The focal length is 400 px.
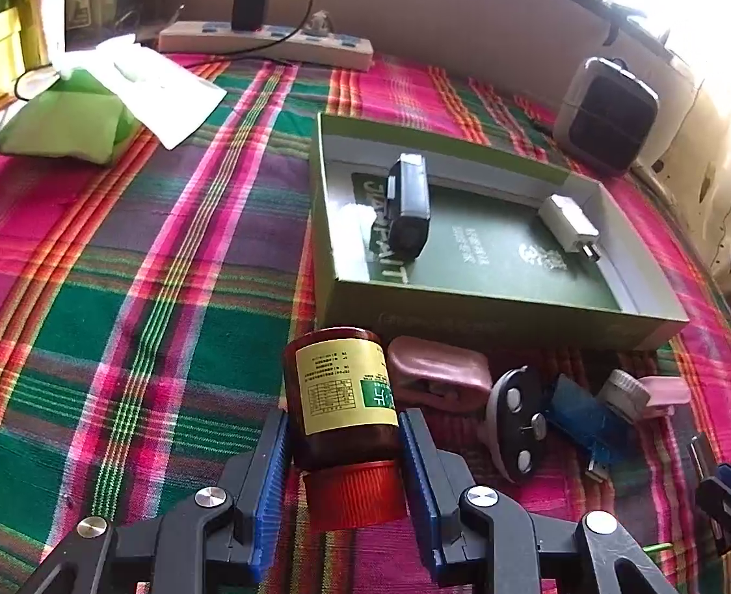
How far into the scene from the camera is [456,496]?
3.09 inches

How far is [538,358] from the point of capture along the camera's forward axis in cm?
19.4

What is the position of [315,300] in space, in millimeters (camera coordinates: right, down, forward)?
(-23, 1, 182)

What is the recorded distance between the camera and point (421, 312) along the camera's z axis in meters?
0.159

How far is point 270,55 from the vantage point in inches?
15.49

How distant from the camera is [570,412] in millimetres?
159

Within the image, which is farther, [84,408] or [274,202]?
[274,202]

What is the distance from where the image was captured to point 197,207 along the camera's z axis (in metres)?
0.204

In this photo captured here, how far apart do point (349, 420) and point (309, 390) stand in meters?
0.014

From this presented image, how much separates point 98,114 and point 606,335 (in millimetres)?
322

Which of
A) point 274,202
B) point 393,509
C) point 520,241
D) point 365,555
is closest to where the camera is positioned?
point 393,509

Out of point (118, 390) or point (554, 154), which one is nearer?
point (118, 390)

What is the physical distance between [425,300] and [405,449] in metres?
0.067

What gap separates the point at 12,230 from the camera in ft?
0.524

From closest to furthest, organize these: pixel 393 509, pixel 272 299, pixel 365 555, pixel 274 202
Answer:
pixel 393 509 → pixel 365 555 → pixel 272 299 → pixel 274 202

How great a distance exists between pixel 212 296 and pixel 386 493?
0.116 m

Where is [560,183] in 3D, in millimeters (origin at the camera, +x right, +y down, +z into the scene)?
(161, -94, 292)

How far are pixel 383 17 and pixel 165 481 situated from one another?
63.2 centimetres

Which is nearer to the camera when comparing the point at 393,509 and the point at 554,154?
the point at 393,509

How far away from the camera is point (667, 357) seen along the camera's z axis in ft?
0.755

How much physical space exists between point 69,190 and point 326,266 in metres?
0.175

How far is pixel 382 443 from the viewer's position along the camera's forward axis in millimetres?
100

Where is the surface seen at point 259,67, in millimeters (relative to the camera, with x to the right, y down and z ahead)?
(-108, -247, 367)
